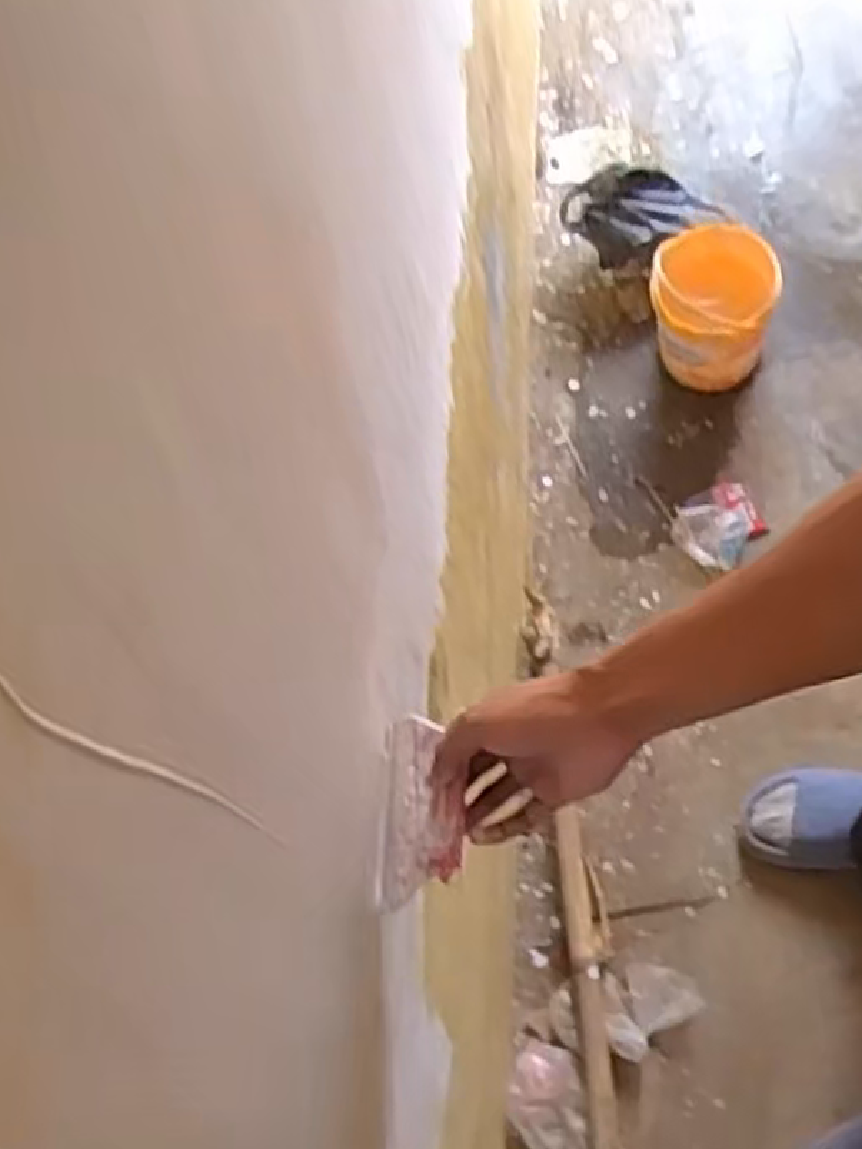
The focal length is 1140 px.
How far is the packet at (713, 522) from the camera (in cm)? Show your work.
Edge pixels: (678, 548), (754, 504)
Real size ≈ 11.7 cm
Apparent size = √((754 - 678)² + (548 - 504)²) = 88 px
Distance = focal length × real size / apparent size = 1140 × 11.7 / 88 = 151.6 cm
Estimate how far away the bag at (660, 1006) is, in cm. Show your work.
Edge pixels: (634, 961), (635, 1064)
Real size ≈ 12.4 cm
Apparent size = √((635 - 634)² + (1064 - 961)²) = 103 px
Distance = focal length × real size / apparent size = 1140 × 12.4 / 103 = 137.2 cm
